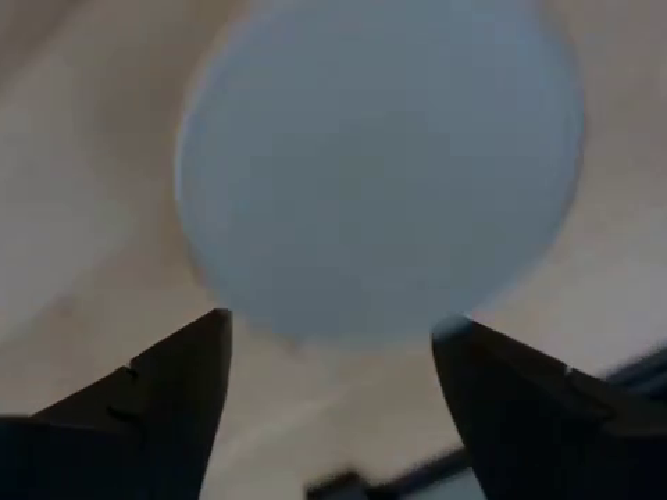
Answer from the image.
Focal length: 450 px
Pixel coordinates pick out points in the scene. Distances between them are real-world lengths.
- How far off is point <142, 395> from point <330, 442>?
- 12.5 centimeters or so.
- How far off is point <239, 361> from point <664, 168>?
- 13.4 centimeters or so.
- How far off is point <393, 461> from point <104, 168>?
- 15.7 centimeters or so.
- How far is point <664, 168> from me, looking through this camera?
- It's about 13.0 centimeters away.
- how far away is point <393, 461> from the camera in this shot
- About 18.6 centimeters.
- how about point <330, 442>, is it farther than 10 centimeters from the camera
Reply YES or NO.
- YES.
